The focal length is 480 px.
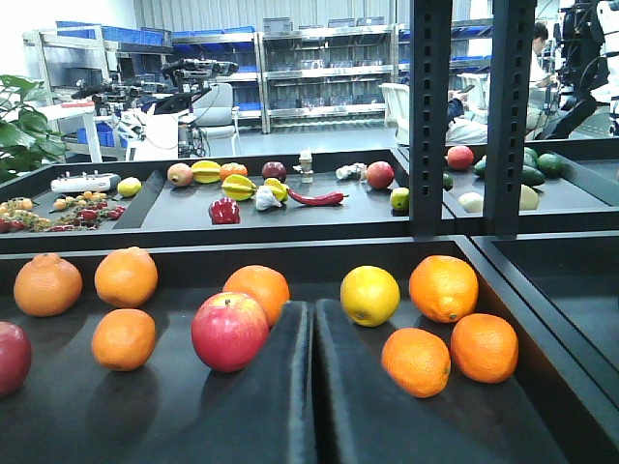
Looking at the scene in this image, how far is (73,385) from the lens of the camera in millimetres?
598

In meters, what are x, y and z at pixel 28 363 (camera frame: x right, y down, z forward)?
(-0.337, 0.177, 0.588)

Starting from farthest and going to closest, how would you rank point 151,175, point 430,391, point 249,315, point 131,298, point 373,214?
point 151,175 > point 373,214 > point 131,298 > point 249,315 > point 430,391

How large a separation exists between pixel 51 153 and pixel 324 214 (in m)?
1.86

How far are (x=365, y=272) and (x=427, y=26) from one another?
385mm

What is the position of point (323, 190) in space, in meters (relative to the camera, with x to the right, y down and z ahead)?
(0.049, -0.081, 1.403)

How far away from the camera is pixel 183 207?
1.32 metres

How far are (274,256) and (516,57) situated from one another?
0.50 metres

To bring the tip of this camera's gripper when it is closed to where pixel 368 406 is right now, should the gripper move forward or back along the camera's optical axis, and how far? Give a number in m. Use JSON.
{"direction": "back", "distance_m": 0.048}

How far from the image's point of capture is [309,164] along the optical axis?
1486 millimetres

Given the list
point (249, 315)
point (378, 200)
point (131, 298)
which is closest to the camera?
point (249, 315)

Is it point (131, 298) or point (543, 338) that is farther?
point (131, 298)

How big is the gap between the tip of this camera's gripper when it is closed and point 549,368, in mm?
453

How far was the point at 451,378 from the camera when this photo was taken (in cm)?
56.9

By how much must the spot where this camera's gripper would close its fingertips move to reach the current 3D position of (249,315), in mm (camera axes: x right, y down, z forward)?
(-71, 89, 468)

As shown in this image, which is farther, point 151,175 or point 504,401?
point 151,175

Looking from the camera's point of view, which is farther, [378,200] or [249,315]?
[378,200]

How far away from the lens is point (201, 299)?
803mm

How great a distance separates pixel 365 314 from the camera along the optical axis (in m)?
0.66

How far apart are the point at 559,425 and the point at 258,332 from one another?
333 millimetres

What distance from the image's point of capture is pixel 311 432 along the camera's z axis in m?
0.14

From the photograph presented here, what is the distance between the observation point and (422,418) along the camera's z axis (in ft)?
0.23

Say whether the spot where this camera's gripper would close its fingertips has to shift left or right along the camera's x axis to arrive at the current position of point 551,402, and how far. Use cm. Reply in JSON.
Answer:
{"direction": "right", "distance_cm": 24.4}

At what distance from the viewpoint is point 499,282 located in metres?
0.66

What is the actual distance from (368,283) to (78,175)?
4.238ft

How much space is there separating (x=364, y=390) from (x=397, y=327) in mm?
627

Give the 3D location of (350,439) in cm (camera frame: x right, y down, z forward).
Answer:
(0.6, 2.9, 6.3)
